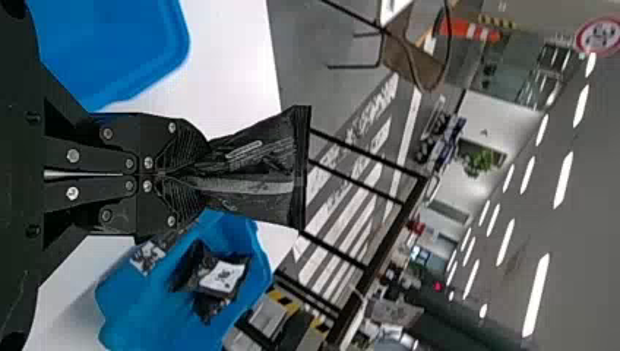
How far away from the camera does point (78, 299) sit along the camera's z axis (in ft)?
1.247

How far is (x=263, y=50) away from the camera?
1.573 feet

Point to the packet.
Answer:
[256,171]

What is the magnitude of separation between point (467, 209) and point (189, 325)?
30.666 ft

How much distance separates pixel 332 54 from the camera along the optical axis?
7.443 ft

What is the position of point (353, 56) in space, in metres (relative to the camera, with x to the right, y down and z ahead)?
(0.345, -0.954, 2.548)

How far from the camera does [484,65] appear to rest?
8.309 m

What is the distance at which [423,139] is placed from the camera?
7.929 meters

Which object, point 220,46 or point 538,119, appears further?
point 538,119

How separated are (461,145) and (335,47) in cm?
753.7

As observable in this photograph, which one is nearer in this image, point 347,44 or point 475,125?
point 347,44

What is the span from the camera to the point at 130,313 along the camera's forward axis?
34.9cm

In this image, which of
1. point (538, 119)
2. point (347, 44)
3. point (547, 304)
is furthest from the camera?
point (538, 119)

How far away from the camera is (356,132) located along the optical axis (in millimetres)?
3333

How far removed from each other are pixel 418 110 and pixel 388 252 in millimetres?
4826

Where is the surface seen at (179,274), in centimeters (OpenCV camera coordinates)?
(-20.6, 15.7, 49.5)

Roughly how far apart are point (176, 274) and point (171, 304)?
9.0 centimetres

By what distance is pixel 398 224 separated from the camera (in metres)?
1.597
